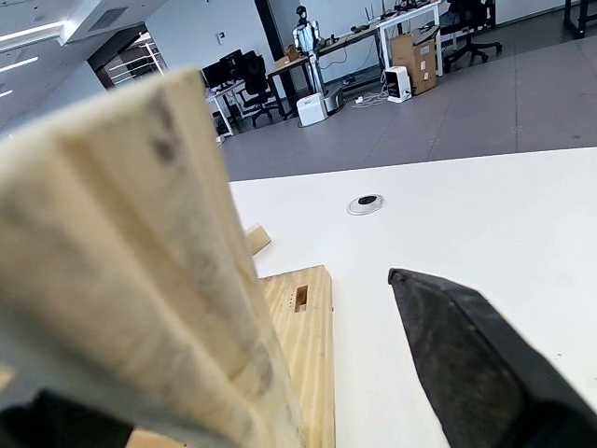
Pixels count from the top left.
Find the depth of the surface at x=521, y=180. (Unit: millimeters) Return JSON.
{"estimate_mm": 343}
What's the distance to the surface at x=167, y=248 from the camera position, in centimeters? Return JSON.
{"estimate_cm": 5.4}
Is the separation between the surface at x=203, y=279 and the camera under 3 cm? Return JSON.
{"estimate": false}
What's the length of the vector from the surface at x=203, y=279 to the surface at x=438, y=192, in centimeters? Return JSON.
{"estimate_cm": 40.3}
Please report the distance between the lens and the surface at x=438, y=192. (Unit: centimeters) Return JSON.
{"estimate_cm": 39.0}
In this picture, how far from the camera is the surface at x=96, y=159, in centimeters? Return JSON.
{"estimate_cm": 4.1}
